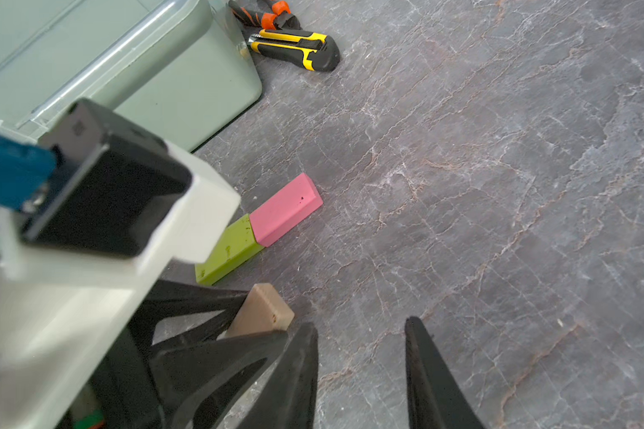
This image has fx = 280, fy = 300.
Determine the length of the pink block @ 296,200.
close to 6.3 cm

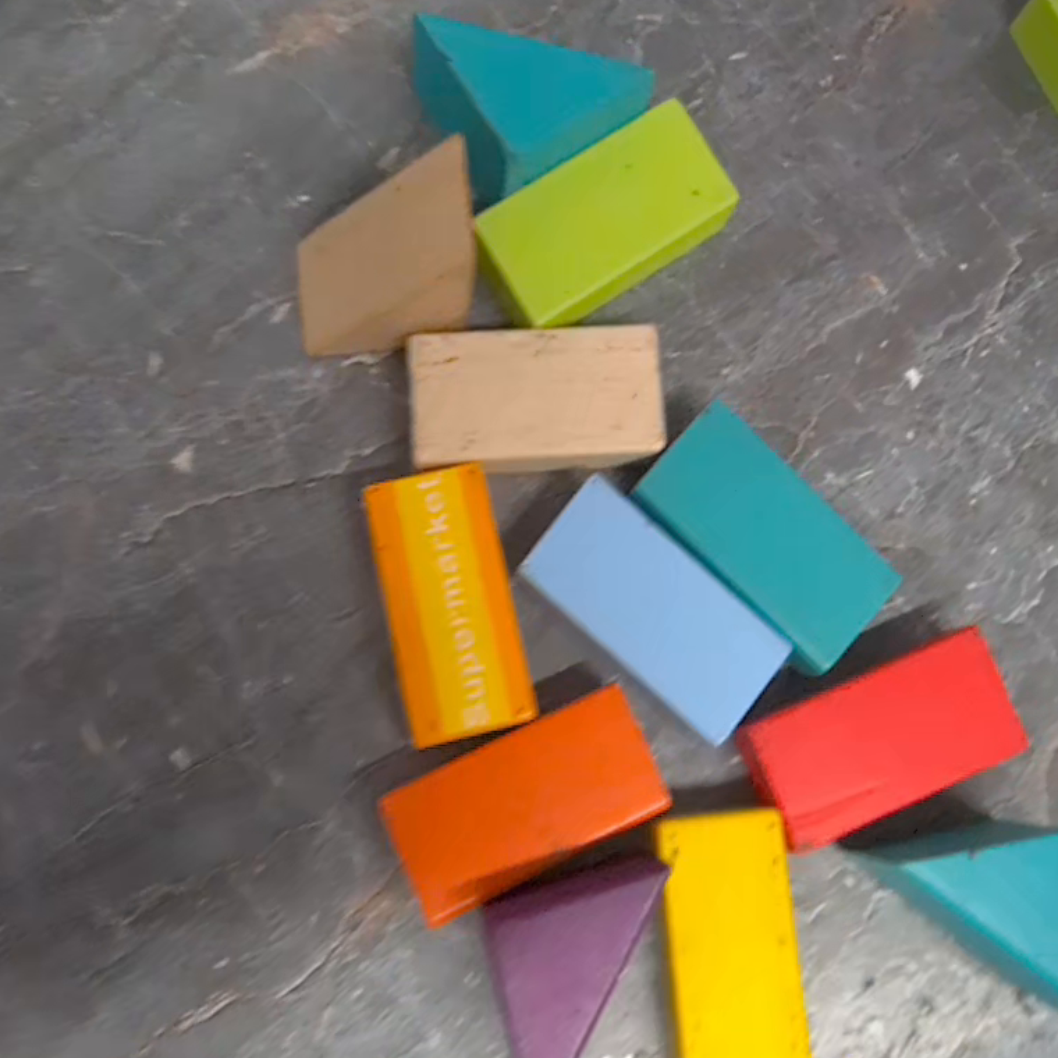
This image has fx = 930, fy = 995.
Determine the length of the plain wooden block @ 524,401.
close to 5.9 cm

